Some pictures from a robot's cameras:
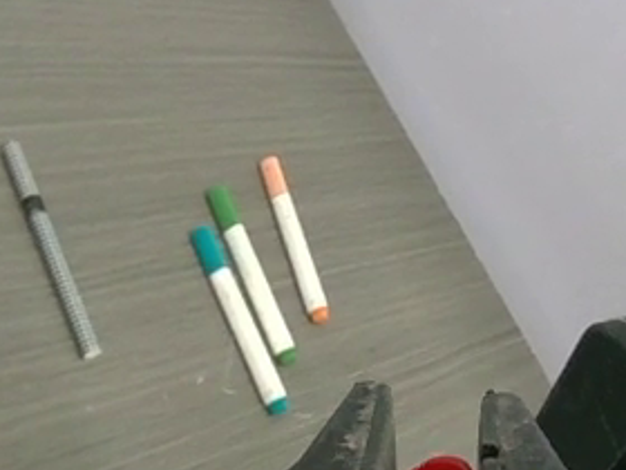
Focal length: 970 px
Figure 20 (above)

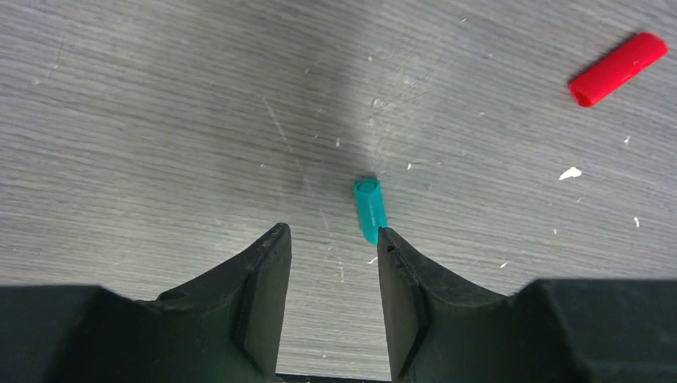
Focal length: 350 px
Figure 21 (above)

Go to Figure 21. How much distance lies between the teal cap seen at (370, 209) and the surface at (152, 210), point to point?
10cm or so.

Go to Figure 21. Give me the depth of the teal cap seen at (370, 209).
That's 16cm.

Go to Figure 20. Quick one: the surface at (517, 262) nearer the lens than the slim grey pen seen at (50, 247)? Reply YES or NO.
NO

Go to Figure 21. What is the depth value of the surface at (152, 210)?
Estimated at 15cm.

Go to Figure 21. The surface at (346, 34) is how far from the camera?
It's roughly 12cm from the lens.

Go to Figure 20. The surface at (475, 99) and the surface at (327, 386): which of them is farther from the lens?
Probably the surface at (475, 99).

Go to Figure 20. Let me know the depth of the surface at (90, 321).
I'd say 52cm.

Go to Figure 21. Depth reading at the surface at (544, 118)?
Roughly 15cm from the viewpoint.

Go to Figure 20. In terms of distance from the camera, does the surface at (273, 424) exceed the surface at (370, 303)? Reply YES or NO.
NO

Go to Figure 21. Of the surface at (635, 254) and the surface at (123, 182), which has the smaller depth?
Going with the surface at (123, 182).

